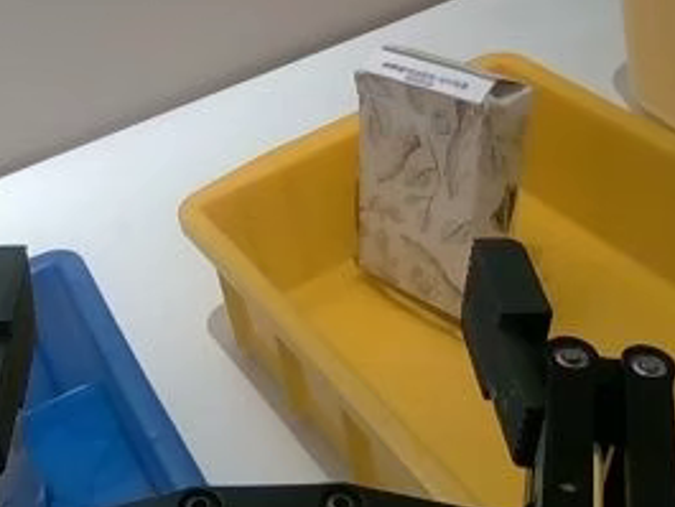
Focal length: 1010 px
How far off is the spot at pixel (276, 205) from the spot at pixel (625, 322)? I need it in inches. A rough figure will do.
6
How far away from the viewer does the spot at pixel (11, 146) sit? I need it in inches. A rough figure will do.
23
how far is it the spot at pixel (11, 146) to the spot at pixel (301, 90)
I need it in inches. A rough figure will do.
7
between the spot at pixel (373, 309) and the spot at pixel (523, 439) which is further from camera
spot at pixel (373, 309)
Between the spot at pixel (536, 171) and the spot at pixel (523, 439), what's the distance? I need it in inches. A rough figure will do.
14
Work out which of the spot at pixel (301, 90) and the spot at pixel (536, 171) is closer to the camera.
spot at pixel (536, 171)
